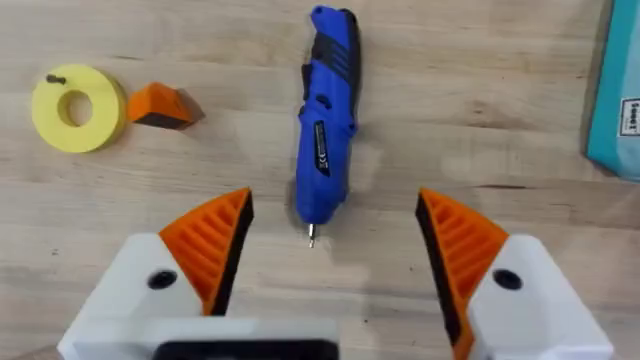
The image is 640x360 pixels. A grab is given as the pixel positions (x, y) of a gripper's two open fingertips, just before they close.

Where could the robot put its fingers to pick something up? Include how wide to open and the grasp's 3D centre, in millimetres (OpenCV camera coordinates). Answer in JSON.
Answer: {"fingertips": [[134, 69], [171, 141]], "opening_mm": 70, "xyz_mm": [-149, -61, 319]}

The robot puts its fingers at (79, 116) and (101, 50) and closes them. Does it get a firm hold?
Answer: Yes

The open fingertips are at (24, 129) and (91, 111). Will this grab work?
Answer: Yes

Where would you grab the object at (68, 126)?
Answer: [[81, 107], [89, 56]]

